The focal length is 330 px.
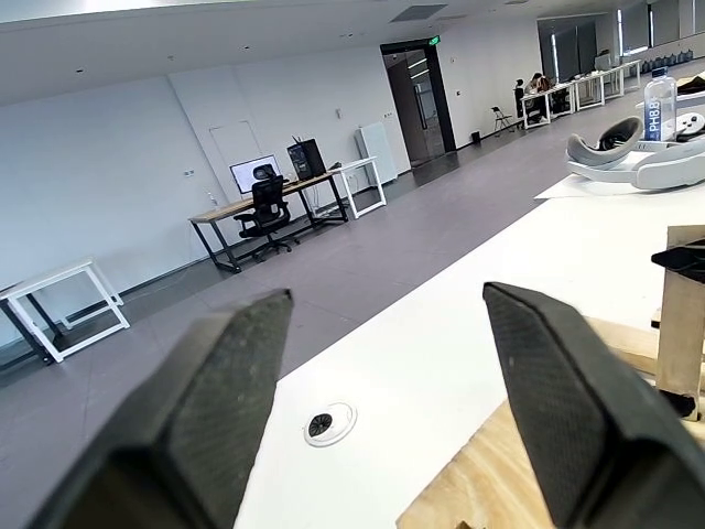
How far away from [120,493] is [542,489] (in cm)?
7.9

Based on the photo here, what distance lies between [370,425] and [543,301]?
327mm

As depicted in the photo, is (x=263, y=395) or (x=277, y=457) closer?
(x=263, y=395)

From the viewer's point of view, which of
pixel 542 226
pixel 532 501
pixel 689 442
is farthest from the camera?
pixel 542 226

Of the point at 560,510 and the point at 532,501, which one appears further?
the point at 532,501

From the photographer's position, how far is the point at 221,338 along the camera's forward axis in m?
0.065

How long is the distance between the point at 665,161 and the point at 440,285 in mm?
533

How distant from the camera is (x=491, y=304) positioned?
93mm

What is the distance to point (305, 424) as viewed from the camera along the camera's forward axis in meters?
0.387

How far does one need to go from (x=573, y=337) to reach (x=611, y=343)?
0.331 metres

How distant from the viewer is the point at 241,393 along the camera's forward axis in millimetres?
71

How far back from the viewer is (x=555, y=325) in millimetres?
66

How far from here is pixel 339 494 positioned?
29.9 cm

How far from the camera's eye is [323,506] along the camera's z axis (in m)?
0.294

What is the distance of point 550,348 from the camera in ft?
0.215

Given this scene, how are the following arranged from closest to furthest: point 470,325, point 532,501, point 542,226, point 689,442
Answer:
point 689,442 → point 532,501 → point 470,325 → point 542,226

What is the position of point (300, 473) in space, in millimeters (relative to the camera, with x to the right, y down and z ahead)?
(-64, 191, 332)

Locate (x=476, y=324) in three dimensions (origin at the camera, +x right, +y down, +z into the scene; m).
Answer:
(0.156, 0.060, 0.464)

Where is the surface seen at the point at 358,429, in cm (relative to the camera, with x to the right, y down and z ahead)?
(-0.7, 16.0, 36.0)

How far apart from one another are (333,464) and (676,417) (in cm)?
33.1

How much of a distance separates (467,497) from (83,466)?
0.253 metres

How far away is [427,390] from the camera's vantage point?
0.383 meters
